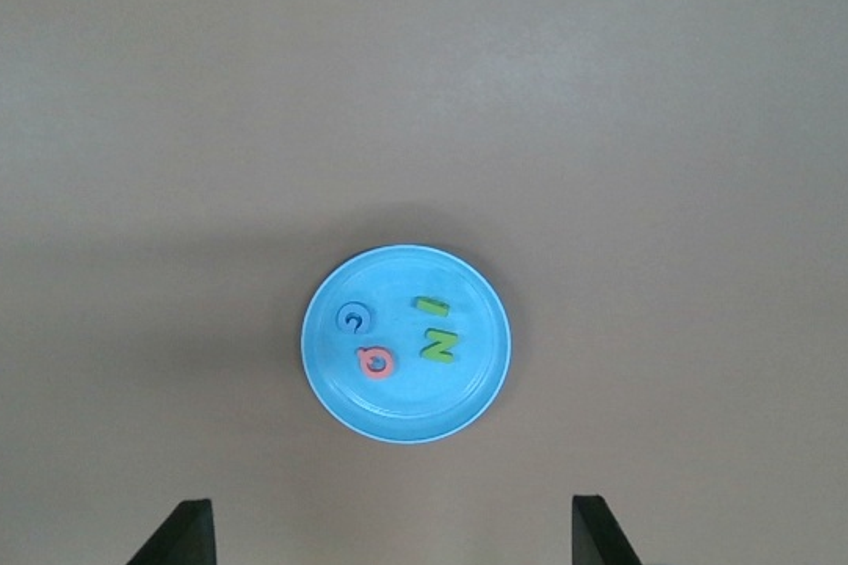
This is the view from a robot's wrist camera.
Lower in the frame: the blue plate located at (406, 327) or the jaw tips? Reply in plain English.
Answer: In the frame, the jaw tips appear lower than the blue plate located at (406, 327).
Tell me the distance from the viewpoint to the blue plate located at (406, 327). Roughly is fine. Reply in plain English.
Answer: The depth is 0.59 metres.
